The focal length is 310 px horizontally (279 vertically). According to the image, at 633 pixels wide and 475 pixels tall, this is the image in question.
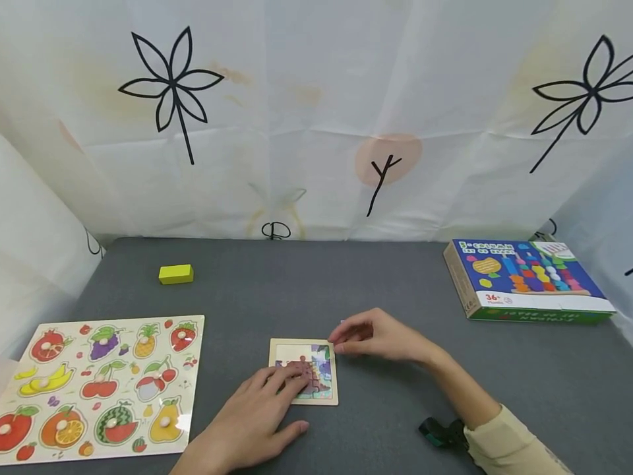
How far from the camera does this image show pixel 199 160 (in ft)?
1.756

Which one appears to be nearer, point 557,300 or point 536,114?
point 536,114

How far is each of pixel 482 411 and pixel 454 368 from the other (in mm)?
57

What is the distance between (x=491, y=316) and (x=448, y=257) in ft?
0.504

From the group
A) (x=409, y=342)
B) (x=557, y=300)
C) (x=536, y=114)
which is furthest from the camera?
(x=557, y=300)

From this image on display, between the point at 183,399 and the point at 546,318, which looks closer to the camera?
the point at 183,399

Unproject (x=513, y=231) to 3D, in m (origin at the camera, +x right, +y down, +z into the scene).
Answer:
(0.423, -0.014, 0.710)

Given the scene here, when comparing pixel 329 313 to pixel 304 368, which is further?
pixel 329 313

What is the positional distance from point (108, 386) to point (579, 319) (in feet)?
2.656

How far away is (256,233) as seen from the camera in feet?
2.312

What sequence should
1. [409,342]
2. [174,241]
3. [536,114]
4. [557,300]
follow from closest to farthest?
[409,342] < [536,114] < [557,300] < [174,241]

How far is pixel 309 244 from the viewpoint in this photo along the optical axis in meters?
0.715

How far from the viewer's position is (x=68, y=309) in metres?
0.544

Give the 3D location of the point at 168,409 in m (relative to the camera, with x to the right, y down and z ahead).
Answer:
(-0.220, 0.285, 0.442)

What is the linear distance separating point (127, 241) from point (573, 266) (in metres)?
0.931

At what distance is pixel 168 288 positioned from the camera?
59.9cm

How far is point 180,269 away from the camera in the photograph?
59.7 cm

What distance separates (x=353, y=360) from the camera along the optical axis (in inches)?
20.29

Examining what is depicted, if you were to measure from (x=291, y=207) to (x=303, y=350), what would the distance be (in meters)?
0.309

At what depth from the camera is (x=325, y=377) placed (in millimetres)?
497

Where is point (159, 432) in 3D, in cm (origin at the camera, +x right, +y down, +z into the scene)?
(-22.5, 31.0, 42.4)

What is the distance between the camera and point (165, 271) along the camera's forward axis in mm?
596

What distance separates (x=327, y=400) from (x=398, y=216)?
1.319 ft
